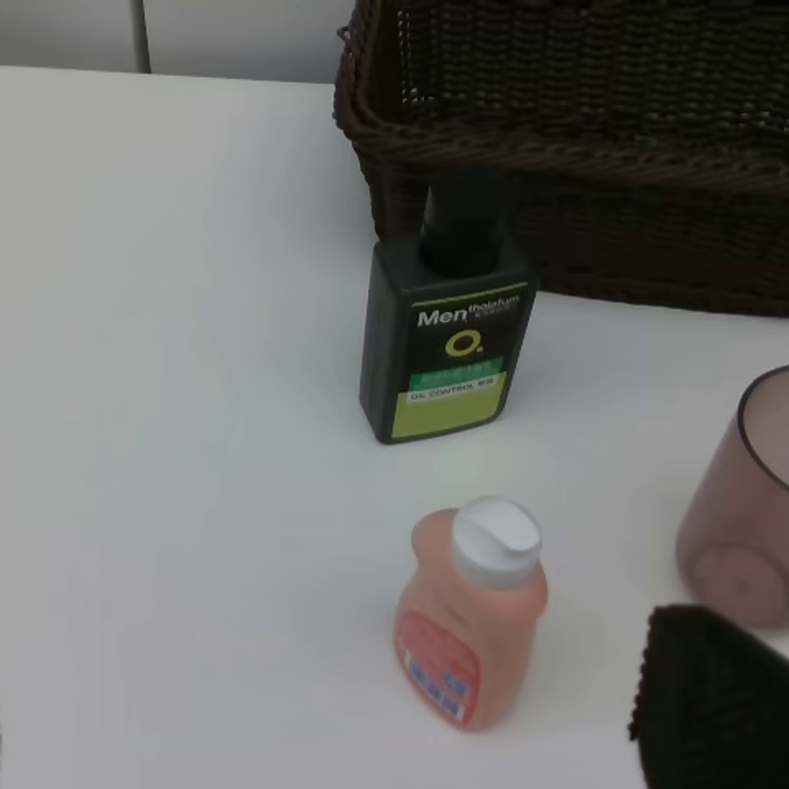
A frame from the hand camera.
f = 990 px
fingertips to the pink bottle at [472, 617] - 26.9 cm
